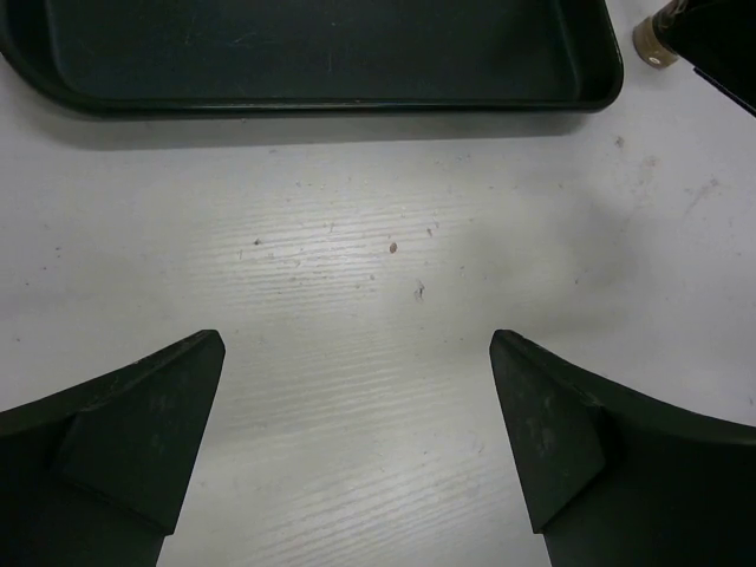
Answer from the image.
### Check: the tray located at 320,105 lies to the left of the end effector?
Yes

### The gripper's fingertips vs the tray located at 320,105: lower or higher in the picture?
Lower.

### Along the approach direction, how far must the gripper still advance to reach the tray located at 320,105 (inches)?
About 5.0 in.

